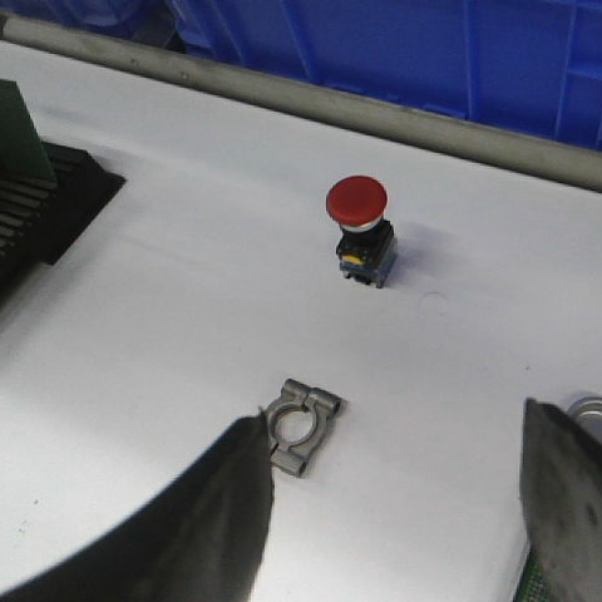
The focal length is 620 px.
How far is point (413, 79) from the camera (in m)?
0.45
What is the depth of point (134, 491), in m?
0.37
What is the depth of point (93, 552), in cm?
7.2
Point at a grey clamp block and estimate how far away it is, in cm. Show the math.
Location: (291, 457)
Endpoints: (266, 410), (322, 439)
Apparent size = √((322 − 266)² + (439 − 410)²) = 63 px
True size ≈ 3.9 cm
Distance from the camera = focal length × true size / apparent size = 620 × 3.9 / 63 = 38.4 cm
